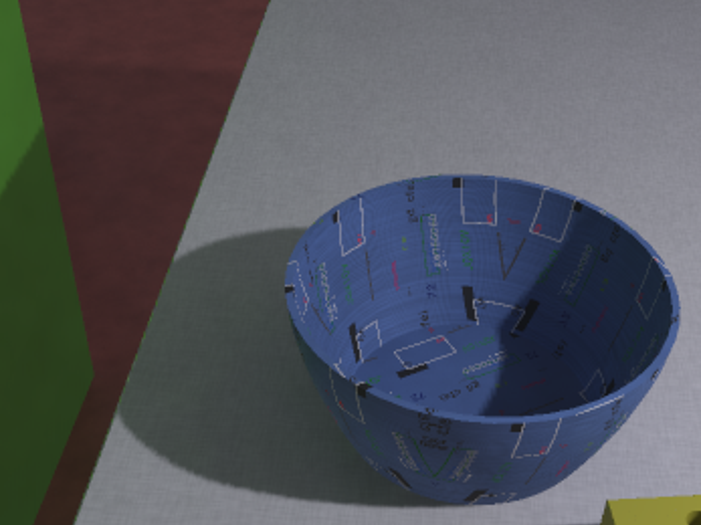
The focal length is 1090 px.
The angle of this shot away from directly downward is 53°.
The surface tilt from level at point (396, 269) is 70°.
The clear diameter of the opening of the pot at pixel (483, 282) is 0.204 m.
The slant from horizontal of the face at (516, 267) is 70°.
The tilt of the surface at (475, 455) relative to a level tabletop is 76°.
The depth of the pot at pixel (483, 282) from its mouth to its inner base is 0.092 m.
